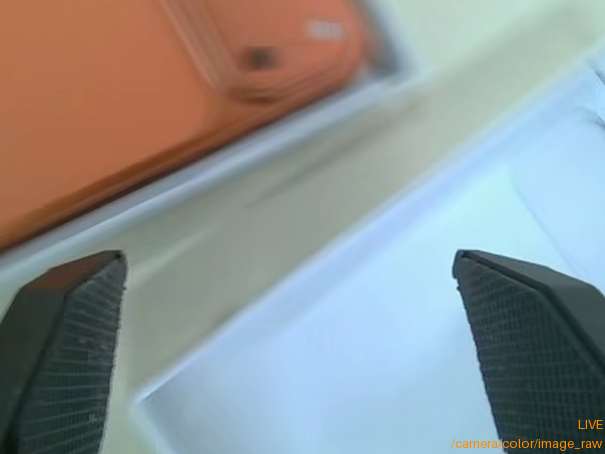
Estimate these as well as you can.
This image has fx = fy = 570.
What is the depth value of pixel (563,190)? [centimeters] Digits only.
21.0
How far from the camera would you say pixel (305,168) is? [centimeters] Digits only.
18.7
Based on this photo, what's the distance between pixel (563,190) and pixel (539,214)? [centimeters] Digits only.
1.3
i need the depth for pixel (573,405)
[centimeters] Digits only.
7.2
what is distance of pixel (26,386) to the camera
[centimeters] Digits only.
5.9
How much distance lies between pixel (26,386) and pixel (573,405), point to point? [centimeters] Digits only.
6.4
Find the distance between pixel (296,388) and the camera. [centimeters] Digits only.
17.5
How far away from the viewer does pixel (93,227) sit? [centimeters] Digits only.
14.8
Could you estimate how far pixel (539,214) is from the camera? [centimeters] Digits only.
20.7
